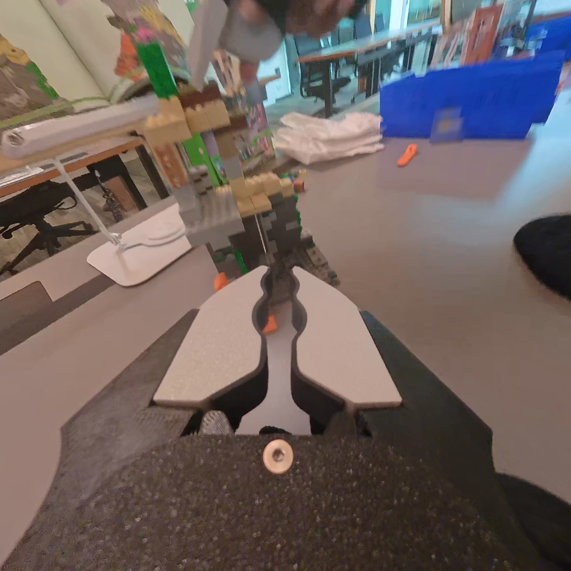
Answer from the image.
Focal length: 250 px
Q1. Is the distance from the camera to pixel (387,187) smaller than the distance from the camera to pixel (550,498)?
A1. no

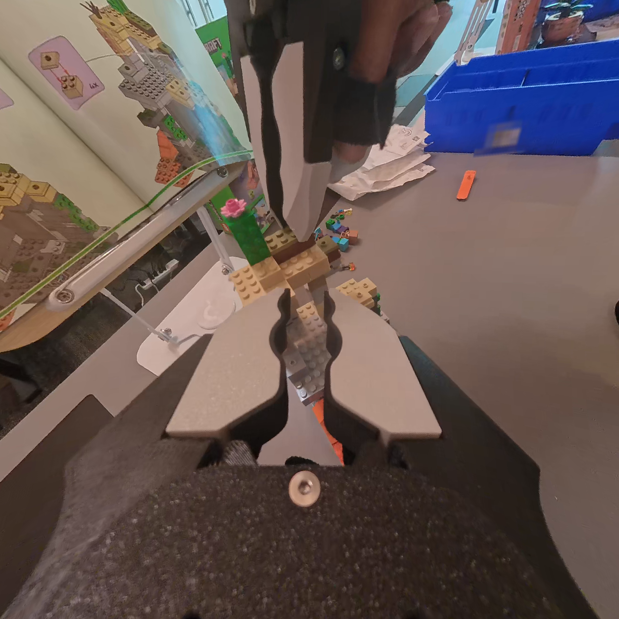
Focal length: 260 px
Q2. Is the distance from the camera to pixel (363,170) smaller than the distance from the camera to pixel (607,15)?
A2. yes

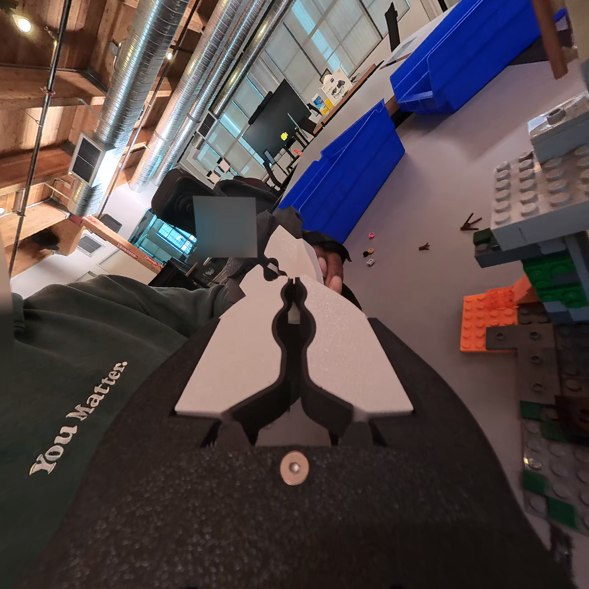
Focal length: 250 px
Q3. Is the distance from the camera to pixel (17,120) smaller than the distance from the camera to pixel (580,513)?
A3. no

